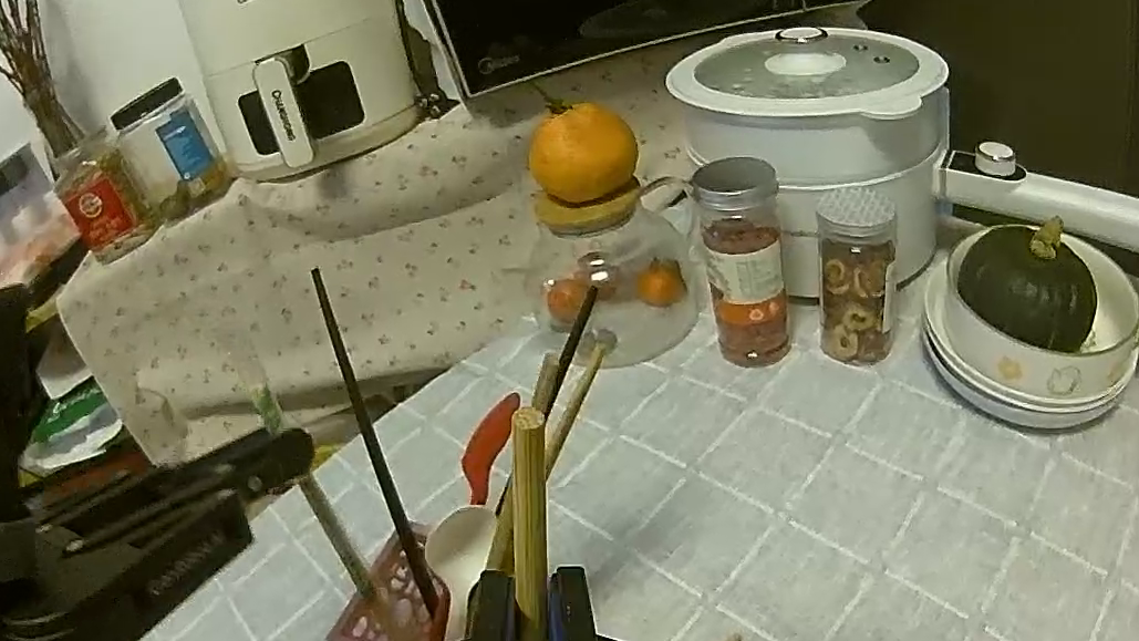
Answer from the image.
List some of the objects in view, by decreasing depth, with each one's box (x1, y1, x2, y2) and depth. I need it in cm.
- glass jar: [111, 79, 232, 221], 65.1 cm
- glass jar: [54, 131, 156, 261], 63.6 cm
- orange fruit: [636, 260, 686, 307], 55.8 cm
- orange fruit: [545, 277, 588, 329], 54.3 cm
- glass jar: [529, 178, 700, 366], 50.5 cm
- orange fruit: [529, 102, 639, 205], 45.4 cm
- white bowl: [923, 265, 1138, 415], 42.8 cm
- glass jar: [691, 157, 789, 366], 42.4 cm
- glass jar: [817, 186, 898, 364], 40.1 cm
- dark green pumpkin: [956, 218, 1097, 352], 33.9 cm

